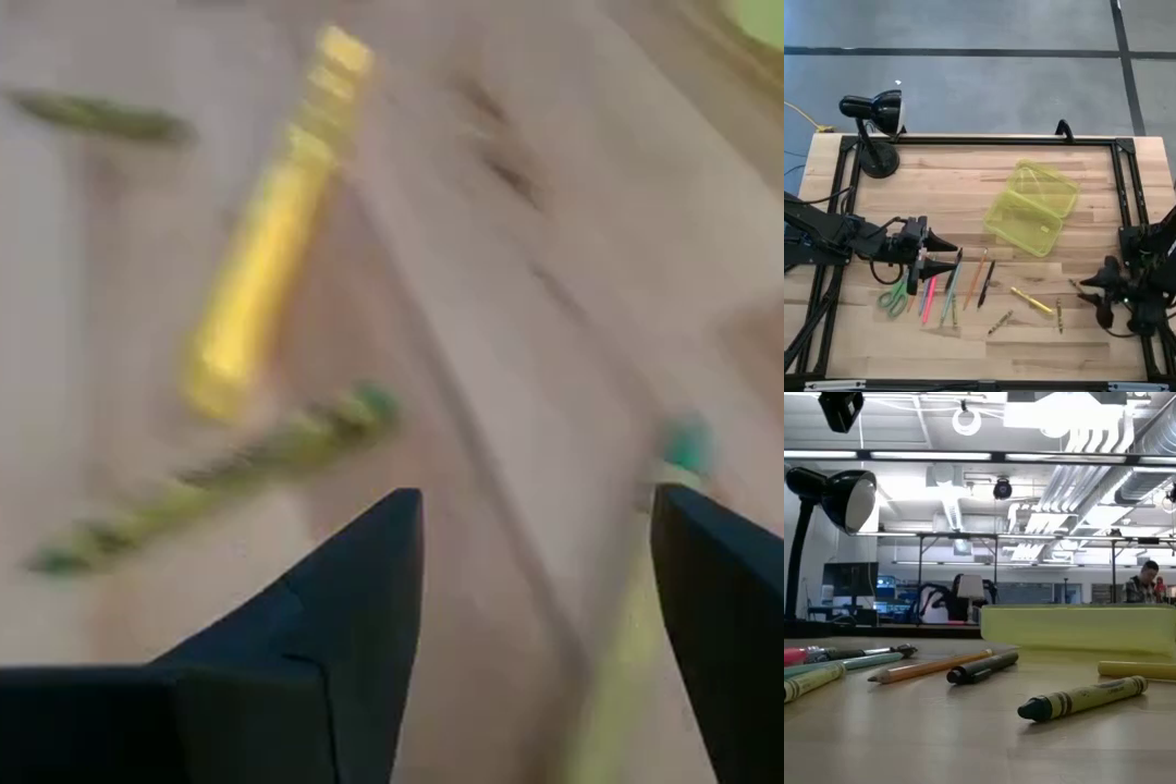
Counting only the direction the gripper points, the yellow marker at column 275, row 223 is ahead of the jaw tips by 10.1 cm.
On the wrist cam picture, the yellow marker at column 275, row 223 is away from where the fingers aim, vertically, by 3.2 cm up.
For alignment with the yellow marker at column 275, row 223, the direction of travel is left.
